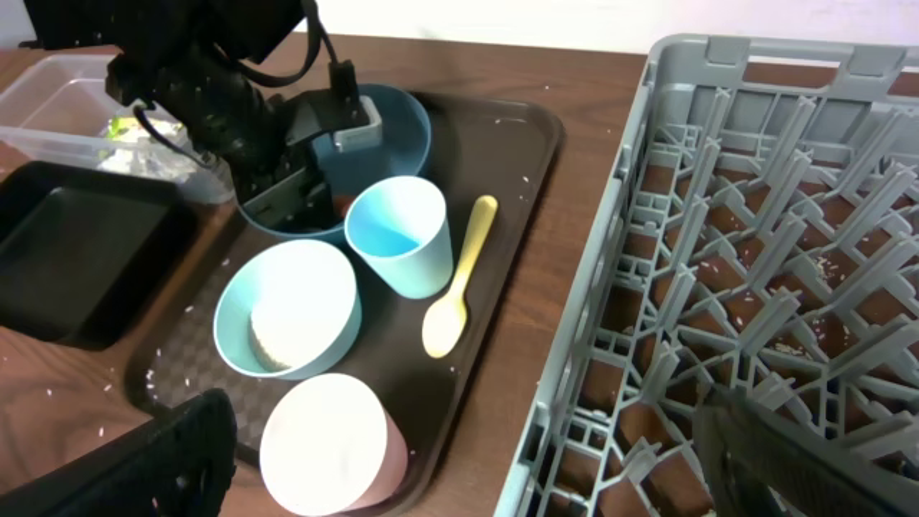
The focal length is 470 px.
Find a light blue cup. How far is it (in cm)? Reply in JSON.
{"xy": [397, 230], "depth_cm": 38.9}
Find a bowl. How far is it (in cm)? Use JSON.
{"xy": [297, 280], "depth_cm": 41.2}
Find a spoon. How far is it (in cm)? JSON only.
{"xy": [445, 318], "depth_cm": 37.8}
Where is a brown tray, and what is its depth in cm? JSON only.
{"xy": [496, 135], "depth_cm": 49.0}
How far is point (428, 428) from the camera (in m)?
0.339
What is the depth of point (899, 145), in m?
0.359
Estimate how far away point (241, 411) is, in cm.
37.6
